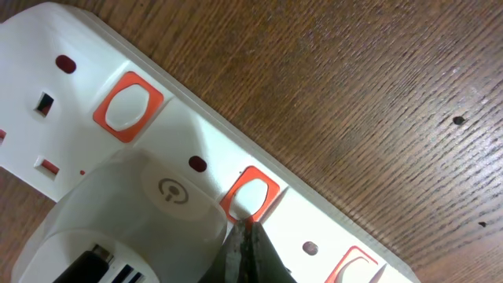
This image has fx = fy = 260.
The switch at x=128, y=105: how wide? Report lengths in metres.

0.013 meters.

camera to the switch at x=128, y=105 distance pls
Report lengths in metres.

0.100 meters.

